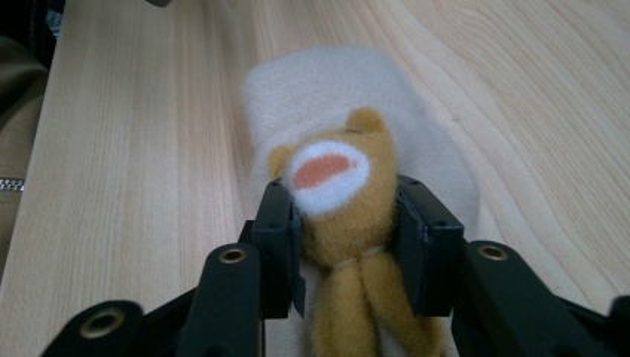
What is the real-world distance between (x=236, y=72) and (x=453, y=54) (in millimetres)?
132

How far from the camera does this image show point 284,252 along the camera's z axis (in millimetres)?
71

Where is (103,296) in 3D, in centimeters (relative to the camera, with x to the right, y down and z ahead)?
(-9.2, 5.1, 14.0)

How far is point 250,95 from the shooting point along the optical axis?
0.12 meters

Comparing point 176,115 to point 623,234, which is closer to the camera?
point 623,234

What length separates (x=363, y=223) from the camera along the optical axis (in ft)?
0.26

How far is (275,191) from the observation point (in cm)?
9.0

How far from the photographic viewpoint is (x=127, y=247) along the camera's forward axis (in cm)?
14.9

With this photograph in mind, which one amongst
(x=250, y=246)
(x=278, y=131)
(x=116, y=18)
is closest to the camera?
(x=250, y=246)

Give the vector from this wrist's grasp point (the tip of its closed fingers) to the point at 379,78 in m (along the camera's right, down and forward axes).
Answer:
(0.016, -0.047, 0.010)

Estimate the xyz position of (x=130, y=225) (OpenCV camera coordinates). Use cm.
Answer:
(-8.8, 2.2, 15.4)

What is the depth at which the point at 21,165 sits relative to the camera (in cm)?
17.6

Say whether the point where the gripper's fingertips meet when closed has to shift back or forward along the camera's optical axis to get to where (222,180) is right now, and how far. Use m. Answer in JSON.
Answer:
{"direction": "forward", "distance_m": 0.050}

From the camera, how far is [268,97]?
0.12 m

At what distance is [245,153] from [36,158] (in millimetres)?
116

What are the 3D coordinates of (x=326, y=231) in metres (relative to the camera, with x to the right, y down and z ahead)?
(0.003, 0.013, 0.081)

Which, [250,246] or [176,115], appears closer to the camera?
[250,246]

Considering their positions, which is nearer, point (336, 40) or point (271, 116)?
point (271, 116)

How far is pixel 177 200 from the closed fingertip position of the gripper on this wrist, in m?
0.09

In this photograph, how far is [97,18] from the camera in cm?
22.6

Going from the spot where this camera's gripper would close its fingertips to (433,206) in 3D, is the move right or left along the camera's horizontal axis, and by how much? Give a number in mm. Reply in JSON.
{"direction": "right", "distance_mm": 20}

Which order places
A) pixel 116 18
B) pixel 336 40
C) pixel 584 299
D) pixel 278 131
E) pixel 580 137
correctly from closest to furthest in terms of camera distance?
pixel 278 131 < pixel 584 299 < pixel 580 137 < pixel 336 40 < pixel 116 18

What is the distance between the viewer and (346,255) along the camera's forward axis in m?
0.08

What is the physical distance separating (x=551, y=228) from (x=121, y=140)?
0.22 m

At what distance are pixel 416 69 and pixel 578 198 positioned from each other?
4.14 inches

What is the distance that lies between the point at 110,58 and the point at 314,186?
7.85 inches

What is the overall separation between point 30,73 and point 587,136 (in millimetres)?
332
